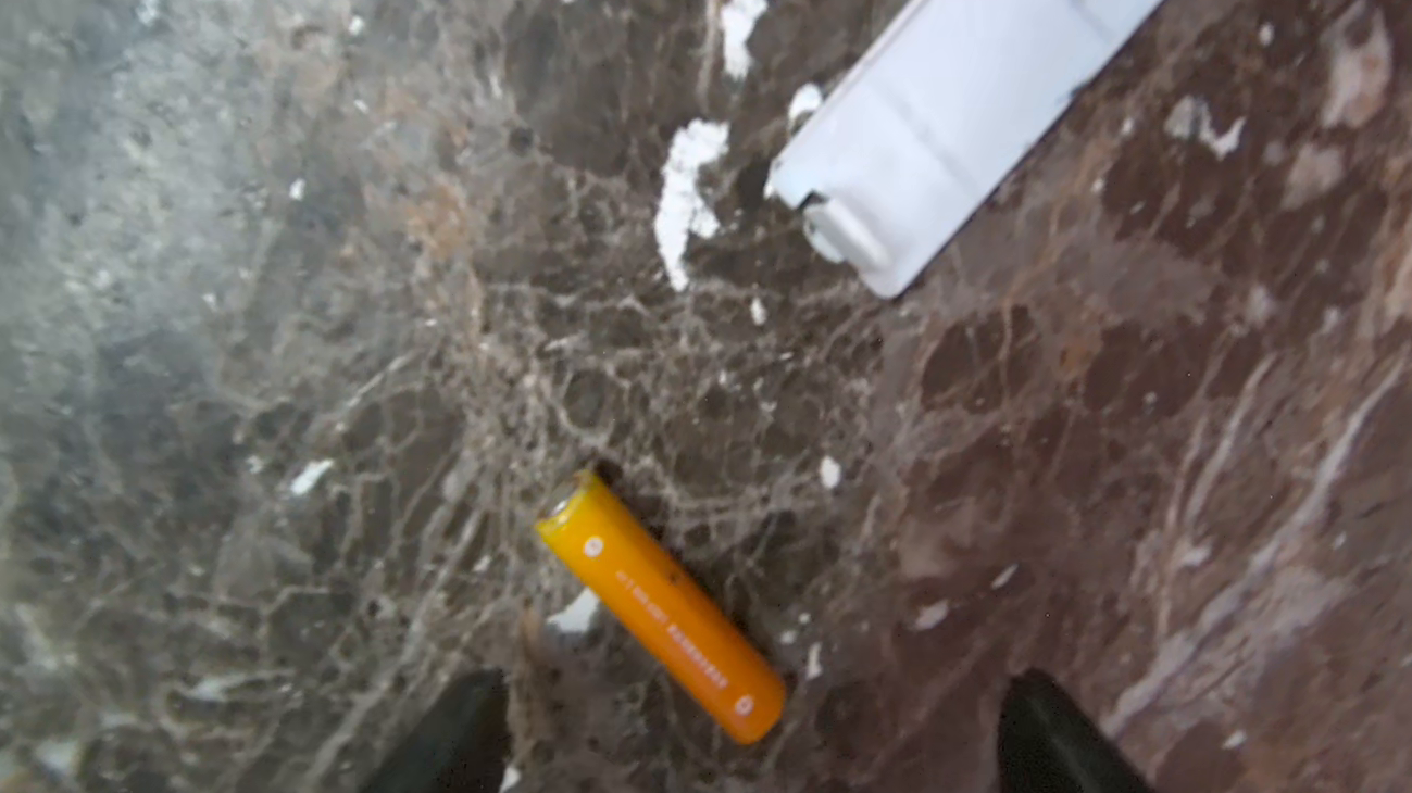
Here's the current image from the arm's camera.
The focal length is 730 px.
(1) I'm curious how long the small orange cylindrical battery is. Measure in millimeters.
Solution: 42 millimetres
(2) Distance of the small white rectangular plastic cover at (981, 55) relative to the small orange cylindrical battery at (659, 605), in millimeters?
Solution: 82 millimetres
(3) depth from camera for the small orange cylindrical battery
Measure in millimeters.
Solution: 99 millimetres
(4) camera to the small white rectangular plastic cover distance pls
Measure in millimeters.
Solution: 98 millimetres
